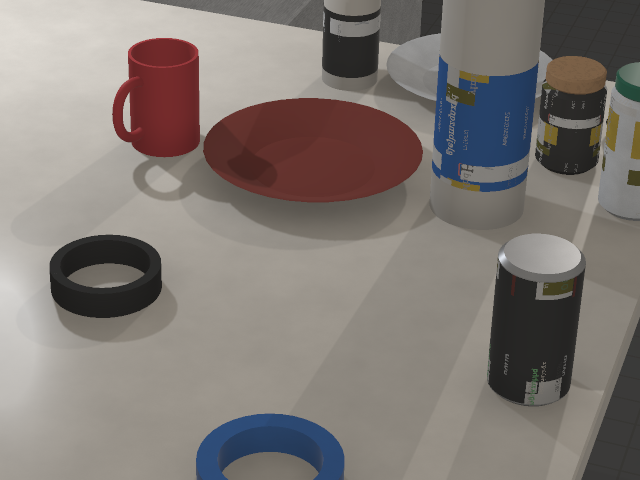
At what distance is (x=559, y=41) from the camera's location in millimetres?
3677

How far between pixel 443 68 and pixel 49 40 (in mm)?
561

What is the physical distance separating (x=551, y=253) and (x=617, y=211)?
299mm

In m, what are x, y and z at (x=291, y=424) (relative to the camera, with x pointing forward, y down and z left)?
(1.243, 0.136, 0.021)

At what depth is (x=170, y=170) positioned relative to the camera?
1.616m

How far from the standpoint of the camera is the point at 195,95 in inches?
64.05

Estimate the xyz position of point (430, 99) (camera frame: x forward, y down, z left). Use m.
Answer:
(1.714, -0.143, -0.112)

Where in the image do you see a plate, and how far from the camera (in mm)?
(313, 150), 1649 mm

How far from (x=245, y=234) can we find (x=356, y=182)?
5.42 inches

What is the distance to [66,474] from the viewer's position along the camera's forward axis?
122.5 centimetres

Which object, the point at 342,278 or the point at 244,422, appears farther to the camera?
the point at 342,278

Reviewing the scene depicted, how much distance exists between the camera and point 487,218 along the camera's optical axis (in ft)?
5.018

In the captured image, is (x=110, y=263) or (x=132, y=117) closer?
(x=110, y=263)

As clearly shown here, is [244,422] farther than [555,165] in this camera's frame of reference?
No

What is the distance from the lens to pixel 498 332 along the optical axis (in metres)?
1.290

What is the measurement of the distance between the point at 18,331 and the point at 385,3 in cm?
183.3

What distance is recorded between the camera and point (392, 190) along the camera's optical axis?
5.228 ft

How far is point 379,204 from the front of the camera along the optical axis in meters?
1.570
